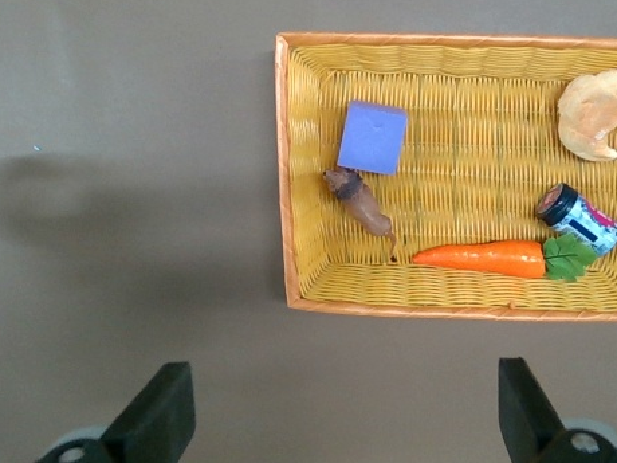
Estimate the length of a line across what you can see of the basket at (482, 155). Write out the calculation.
Actual span ≈ 28.1 cm
Edges: (471, 317), (476, 36)
Span in pixels = √((476 − 471)² + (317 − 36)²) = 281 px
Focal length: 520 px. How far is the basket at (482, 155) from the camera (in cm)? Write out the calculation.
Depth = focal length × actual span / span in pixels = 520 × 28.1 / 281 = 52.0 cm
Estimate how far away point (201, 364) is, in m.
0.622
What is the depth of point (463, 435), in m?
0.621
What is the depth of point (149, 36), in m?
0.574
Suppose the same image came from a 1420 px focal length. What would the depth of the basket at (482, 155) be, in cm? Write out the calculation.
Depth = focal length × actual span / span in pixels = 1420 × 28.1 / 281 = 142.0 cm
